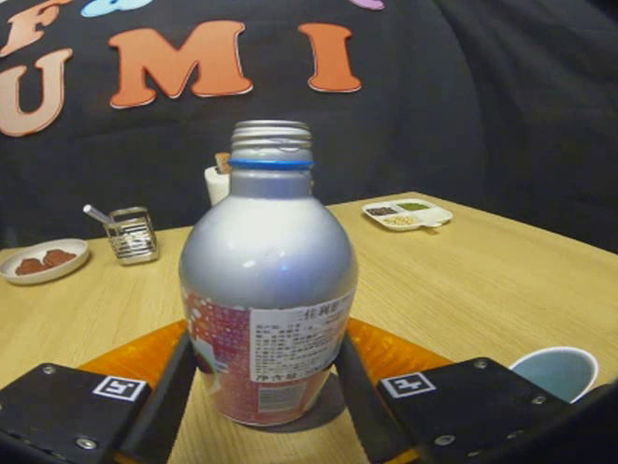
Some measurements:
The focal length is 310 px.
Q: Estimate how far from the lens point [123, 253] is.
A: 16.2 inches
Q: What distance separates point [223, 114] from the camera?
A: 24.4 inches
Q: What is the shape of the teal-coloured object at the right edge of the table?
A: It has a round, open rim.
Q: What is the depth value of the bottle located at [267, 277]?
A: 3.3 inches
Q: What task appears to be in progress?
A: Grasping or handling a metallic bottle
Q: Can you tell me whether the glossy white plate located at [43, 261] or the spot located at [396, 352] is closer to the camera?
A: the spot located at [396, 352]
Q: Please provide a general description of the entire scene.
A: A silver container with a printed label stands in the foreground on a light wooden table, between the dark and orange fingers of a gripper. Behind it are a small wire basket, a pale dish holding brown items and a white divided tray with different contents. A dark cloth backdrop decorated with large, colourful letters hangs at the rear.
